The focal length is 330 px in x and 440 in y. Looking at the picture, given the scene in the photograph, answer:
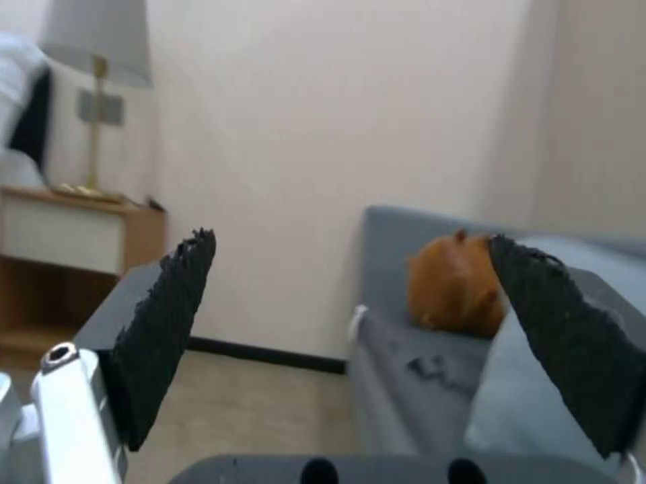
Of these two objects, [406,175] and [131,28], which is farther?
[406,175]

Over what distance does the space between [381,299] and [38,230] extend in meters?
1.18

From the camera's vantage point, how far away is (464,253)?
3.197 ft

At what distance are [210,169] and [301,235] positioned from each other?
17.64 inches

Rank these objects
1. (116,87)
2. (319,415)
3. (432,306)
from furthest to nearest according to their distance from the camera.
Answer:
(116,87), (319,415), (432,306)

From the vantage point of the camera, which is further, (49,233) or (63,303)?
(63,303)

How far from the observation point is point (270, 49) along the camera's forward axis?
1399 millimetres

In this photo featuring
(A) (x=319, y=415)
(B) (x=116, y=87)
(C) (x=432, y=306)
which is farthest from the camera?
(B) (x=116, y=87)

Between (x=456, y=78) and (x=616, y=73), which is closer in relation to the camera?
(x=616, y=73)

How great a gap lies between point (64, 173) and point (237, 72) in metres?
0.79

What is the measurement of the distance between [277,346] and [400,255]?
603 mm

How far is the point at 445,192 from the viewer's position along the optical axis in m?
1.45

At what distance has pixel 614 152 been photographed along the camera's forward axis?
1.14 meters

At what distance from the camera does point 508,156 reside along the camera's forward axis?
1.46m

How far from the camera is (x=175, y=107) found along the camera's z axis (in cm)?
139.5

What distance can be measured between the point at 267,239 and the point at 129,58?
699mm

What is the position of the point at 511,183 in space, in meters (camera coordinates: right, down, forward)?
(0.834, -0.203, 1.465)

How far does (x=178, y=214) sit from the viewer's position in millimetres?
1402

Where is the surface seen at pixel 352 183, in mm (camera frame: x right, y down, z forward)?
(118, -197, 1433)

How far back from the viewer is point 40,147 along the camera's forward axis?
52.27 inches

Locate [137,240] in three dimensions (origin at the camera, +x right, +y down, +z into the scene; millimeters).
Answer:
(-663, -9, 1152)

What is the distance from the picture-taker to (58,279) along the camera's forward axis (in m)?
1.29

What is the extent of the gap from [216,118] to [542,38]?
1.46 meters
